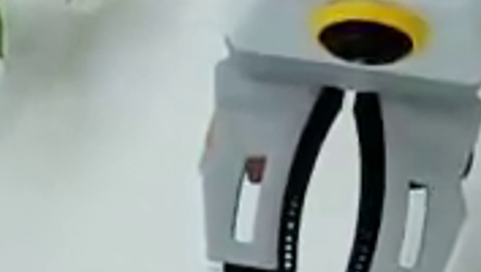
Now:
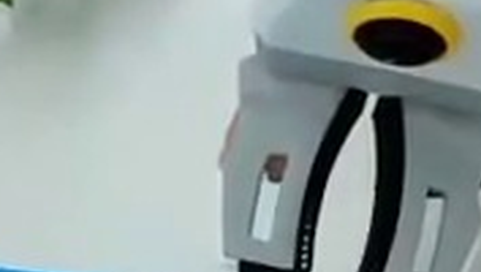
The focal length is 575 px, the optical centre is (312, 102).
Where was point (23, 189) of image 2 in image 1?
[30, 244]
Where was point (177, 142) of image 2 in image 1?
[179, 180]
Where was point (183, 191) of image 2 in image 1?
[188, 232]
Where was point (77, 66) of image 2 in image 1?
[72, 108]
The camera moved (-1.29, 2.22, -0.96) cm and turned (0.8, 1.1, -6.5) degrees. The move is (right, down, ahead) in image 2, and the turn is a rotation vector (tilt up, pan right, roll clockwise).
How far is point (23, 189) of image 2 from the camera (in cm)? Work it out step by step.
Same point in image 1: (30, 244)
Lens distortion: too large to triangulate
Depth by eye ≈ 39.6 cm
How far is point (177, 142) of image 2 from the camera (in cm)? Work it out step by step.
Same point in image 1: (179, 180)
Lens distortion: small
Corrected for the turn = (179, 180) rotated by (-0.8, -1.1, 6.5) degrees = (159, 172)
Parallax in y = 172 − 142 = 30 px
Pixels from centre = 172 − 102 = 70 px
Depth = (focal length × move down − pixels from centre × move ahead) / parallax = (575 × 2.22 − 70 × (-0.96)) / 30 = (1276.5 − (-67.2)) / 30 = 1343.7 / 30 = 44.8 cm
